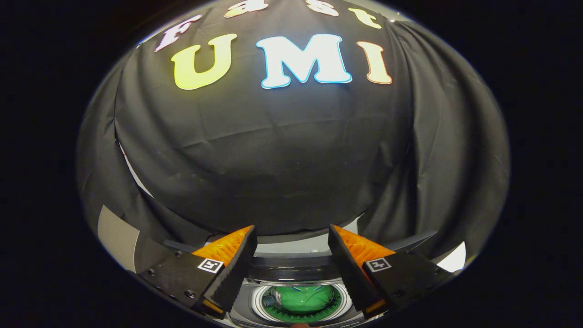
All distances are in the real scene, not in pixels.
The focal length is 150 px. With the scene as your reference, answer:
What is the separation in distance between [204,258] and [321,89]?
2.065 feet

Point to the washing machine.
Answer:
(291,266)

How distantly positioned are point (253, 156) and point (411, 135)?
76.0cm

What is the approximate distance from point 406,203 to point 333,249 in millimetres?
810

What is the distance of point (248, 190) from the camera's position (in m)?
0.698

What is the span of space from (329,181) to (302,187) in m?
0.147

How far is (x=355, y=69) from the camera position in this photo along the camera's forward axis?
0.451m

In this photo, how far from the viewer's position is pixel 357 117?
58.0 cm

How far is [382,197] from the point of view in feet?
2.809

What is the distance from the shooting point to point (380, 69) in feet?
1.460

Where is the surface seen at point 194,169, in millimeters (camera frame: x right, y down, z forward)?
(-509, 21, 608)

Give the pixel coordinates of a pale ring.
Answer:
(256, 304)

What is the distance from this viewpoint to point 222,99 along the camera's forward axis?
485mm

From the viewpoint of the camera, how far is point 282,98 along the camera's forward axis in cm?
51.4

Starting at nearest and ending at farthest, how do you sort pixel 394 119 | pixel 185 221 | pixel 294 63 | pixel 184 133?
pixel 294 63, pixel 184 133, pixel 394 119, pixel 185 221

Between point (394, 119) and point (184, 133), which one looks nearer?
point (184, 133)

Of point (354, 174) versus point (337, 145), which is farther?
point (354, 174)

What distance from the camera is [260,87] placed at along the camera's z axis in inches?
19.13

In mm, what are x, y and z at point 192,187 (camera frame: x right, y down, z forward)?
(-556, 133, 644)
